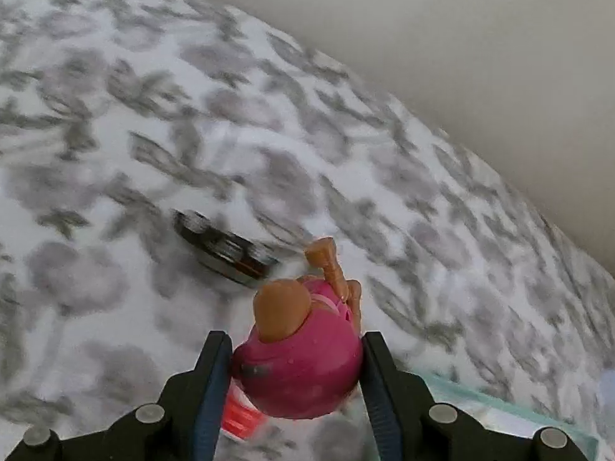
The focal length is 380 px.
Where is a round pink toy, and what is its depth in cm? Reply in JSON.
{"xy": [298, 363], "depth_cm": 9.4}
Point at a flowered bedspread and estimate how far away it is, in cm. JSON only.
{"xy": [7, 124], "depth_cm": 22.8}
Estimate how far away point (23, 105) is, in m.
0.239
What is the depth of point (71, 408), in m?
0.178
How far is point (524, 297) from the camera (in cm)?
34.7
